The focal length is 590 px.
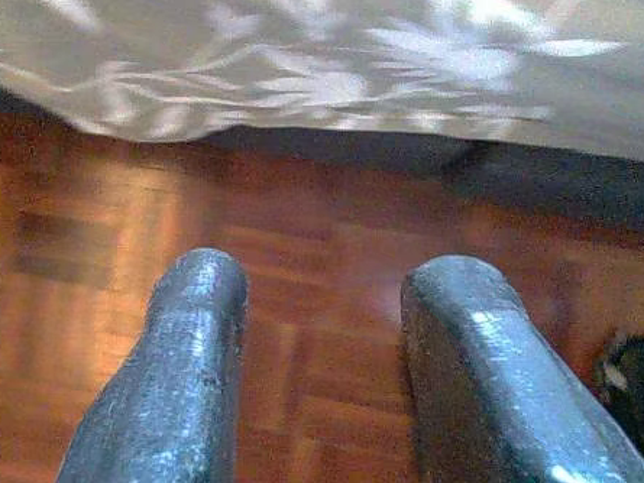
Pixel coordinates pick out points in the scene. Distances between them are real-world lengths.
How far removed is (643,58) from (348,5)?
0.148 meters

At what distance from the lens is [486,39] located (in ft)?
0.987

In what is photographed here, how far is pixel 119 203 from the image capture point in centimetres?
72.2

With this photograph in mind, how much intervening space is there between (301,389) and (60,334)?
31.8cm

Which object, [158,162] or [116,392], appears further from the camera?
[158,162]

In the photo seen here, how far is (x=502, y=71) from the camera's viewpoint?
323mm

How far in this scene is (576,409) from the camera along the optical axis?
0.062 metres

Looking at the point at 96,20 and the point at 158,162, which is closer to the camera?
the point at 96,20

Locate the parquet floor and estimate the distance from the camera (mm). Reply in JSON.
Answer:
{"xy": [35, 340], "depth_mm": 726}

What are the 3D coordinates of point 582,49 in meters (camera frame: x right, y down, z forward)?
(0.128, -0.095, 0.297)

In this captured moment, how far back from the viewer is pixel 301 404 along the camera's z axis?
2.332 feet

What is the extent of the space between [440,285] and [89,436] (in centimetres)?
5.4

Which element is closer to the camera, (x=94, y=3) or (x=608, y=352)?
(x=94, y=3)

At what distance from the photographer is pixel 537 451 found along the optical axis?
0.058 meters

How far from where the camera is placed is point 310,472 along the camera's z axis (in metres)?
0.711

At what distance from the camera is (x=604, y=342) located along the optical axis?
2.352 ft

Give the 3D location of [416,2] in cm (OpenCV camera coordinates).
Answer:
(4.5, -11.6, 28.5)

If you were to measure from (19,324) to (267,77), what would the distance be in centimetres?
55.9
